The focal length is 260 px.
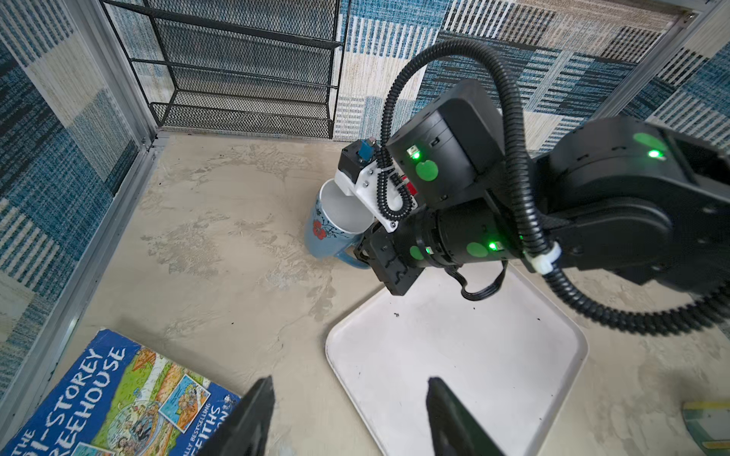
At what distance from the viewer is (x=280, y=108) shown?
58.1 centimetres

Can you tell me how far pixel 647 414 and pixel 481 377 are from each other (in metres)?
0.26

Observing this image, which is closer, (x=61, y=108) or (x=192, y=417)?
(x=192, y=417)

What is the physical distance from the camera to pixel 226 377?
1.071 ft

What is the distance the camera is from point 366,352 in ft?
1.21

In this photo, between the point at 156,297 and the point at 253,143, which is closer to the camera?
the point at 156,297

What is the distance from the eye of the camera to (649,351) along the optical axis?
1.467 feet

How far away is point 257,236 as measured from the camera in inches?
17.99

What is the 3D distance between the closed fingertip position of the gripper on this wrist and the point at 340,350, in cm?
29.7

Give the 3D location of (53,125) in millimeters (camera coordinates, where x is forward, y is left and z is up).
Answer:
(386, 450, 133)

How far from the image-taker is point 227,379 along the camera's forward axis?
1.069ft

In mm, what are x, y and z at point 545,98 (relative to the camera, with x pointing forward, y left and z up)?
(692, -530, 308)

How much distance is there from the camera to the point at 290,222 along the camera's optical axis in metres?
0.49

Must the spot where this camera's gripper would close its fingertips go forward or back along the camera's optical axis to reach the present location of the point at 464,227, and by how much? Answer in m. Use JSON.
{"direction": "forward", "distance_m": 0.099}

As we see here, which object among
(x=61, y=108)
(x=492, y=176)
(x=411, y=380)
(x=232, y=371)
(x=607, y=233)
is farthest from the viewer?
(x=61, y=108)

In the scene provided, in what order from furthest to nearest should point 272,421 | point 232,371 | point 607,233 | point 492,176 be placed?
point 232,371 > point 272,421 > point 492,176 > point 607,233

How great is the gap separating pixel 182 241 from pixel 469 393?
495 mm

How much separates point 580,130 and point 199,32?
59.9 centimetres

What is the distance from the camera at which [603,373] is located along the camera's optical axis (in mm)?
409

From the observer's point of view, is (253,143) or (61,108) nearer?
(61,108)

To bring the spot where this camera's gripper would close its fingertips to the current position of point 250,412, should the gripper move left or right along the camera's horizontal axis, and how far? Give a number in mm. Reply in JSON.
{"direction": "left", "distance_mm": 27}

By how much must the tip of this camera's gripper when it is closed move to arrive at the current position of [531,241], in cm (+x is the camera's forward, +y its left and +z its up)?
(4.7, -10.1, 4.0)

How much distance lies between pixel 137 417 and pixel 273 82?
560 mm

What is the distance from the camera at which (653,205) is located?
12.0cm

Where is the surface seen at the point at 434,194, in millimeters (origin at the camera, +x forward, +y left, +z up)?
(185, -61, 17)

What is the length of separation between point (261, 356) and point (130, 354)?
5.78 inches

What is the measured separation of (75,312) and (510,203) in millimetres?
537
